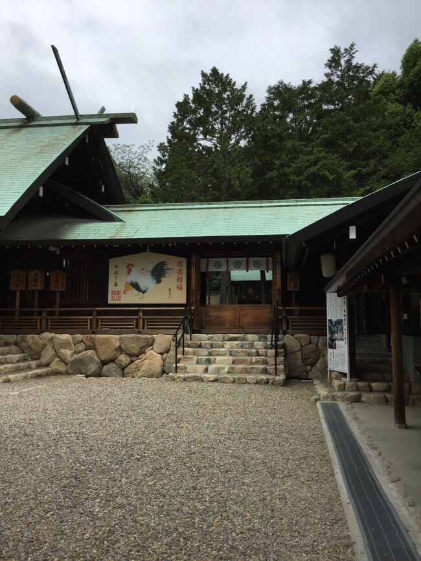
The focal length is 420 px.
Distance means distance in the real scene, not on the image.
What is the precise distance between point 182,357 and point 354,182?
15.2m

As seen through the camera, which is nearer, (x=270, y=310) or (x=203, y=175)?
(x=270, y=310)

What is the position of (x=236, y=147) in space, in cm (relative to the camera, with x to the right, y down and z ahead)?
(150, -757, 2378)

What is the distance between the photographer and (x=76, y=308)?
40.5 ft

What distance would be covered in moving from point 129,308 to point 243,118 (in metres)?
16.7

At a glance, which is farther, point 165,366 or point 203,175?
point 203,175

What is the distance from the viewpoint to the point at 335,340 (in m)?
8.59

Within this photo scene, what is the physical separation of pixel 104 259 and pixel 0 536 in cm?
1042

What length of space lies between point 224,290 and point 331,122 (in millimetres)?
10771

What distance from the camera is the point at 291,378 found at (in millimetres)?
10531

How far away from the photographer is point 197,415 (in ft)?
20.8

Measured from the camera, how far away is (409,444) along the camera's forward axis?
483 centimetres

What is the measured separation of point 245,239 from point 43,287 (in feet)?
20.4

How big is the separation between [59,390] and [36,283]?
5058mm

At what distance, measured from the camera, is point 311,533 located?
286 centimetres

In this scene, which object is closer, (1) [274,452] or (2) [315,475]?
(2) [315,475]

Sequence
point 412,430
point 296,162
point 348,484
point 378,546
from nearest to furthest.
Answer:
point 378,546, point 348,484, point 412,430, point 296,162

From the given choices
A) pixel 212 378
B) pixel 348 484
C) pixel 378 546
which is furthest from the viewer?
pixel 212 378

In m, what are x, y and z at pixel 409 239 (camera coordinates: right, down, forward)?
(1.46, -0.30, 3.07)

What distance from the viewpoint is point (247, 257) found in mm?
12258

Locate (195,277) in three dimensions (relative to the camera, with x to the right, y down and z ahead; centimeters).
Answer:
(-42, -9, 1191)

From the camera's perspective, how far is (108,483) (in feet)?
12.1

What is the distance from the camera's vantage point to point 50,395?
7.88 metres
